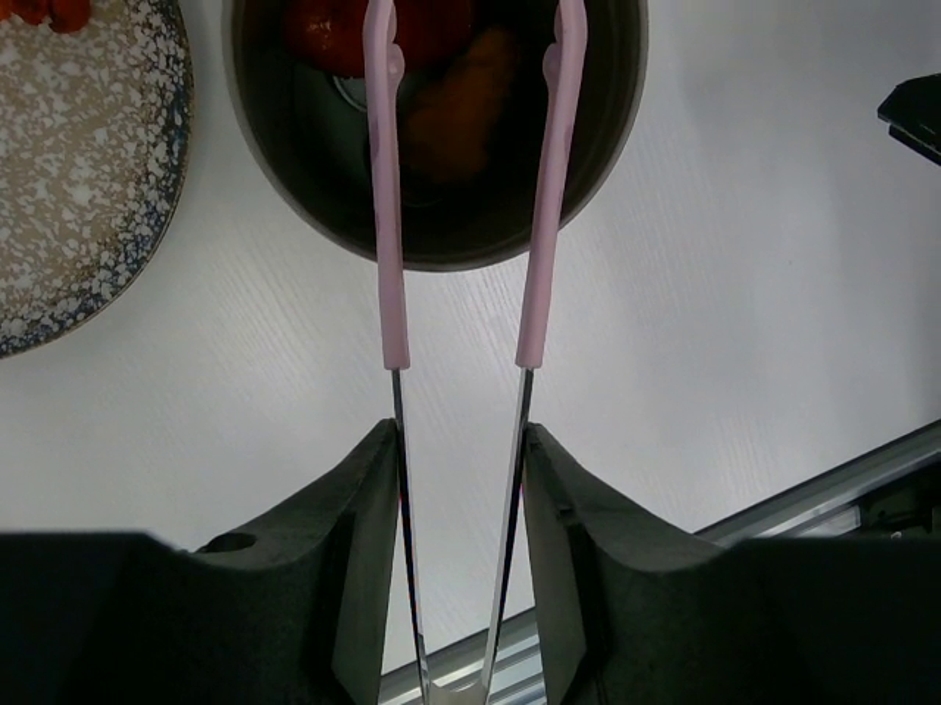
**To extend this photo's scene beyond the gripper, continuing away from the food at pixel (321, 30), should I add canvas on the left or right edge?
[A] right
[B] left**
[A] right

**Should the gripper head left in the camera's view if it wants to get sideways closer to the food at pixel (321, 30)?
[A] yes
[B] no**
[A] yes

